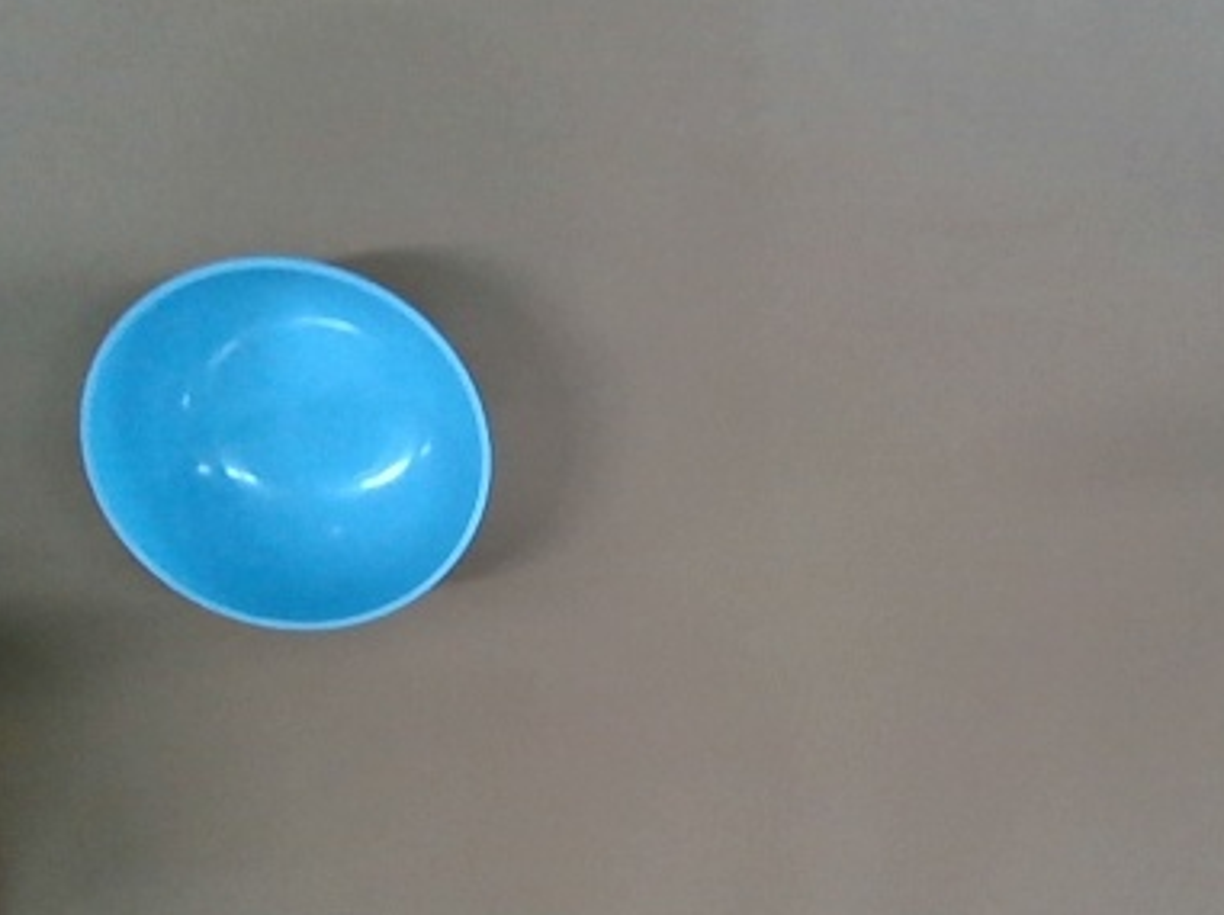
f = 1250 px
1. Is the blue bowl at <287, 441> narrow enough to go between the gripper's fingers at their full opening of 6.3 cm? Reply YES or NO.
NO
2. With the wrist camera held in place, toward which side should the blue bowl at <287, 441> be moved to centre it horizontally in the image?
right
